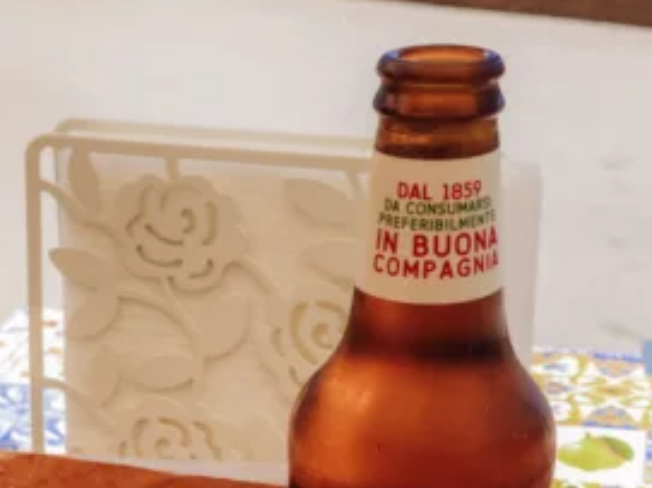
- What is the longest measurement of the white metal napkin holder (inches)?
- About 6.4 in
